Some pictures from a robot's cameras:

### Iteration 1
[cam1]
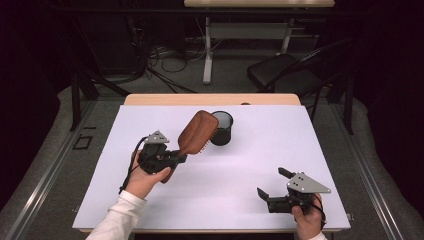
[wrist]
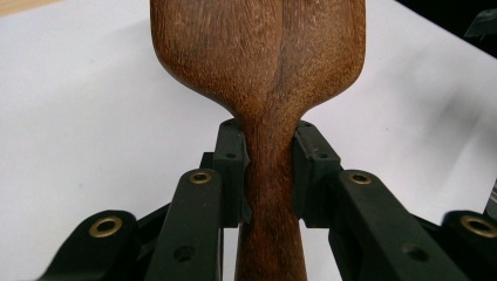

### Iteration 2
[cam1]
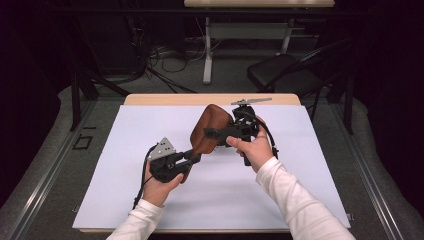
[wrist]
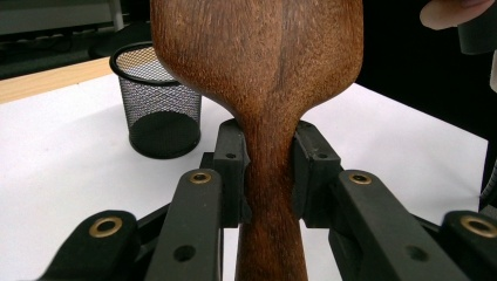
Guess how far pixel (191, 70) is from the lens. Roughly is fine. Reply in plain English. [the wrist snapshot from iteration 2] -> Pixel (191, 70) sits about 8 centimetres away.
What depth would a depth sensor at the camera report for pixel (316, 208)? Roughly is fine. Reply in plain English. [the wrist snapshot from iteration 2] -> Pixel (316, 208) sits about 7 centimetres away.
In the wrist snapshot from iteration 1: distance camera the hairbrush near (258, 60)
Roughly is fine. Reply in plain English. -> Close to 8 centimetres.
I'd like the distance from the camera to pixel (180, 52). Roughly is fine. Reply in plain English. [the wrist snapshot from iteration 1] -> It's roughly 8 centimetres from the lens.
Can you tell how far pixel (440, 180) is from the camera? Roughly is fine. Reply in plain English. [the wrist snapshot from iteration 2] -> It's roughly 33 centimetres from the lens.
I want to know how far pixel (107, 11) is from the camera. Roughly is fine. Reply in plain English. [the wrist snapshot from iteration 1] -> Close to 31 centimetres.
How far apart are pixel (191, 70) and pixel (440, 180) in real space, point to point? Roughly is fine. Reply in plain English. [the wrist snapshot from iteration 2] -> I'd say 37 centimetres.
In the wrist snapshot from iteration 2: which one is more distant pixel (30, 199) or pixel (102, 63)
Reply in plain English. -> Pixel (102, 63) is farther.
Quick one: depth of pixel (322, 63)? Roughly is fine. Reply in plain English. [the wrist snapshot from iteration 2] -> It's 8 centimetres away.
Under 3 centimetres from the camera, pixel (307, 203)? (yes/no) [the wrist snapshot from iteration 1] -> No.
